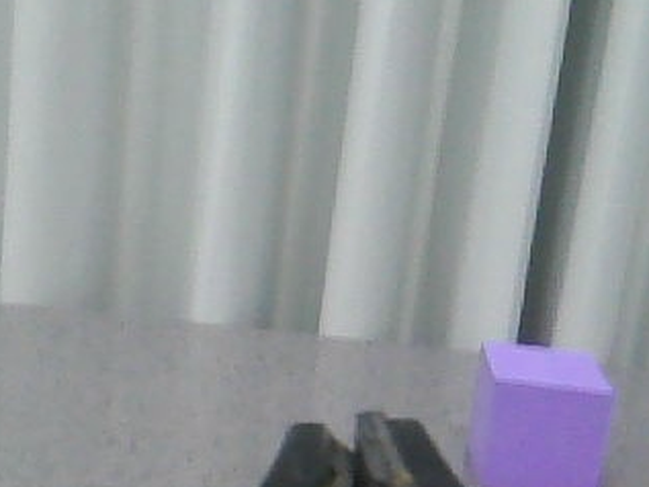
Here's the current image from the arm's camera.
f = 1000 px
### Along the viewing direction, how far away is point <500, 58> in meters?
0.703 m.

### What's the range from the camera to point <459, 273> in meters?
0.748 m.

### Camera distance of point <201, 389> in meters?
0.602 m.

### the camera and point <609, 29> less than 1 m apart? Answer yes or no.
Yes.

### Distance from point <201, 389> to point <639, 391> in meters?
0.305 m.

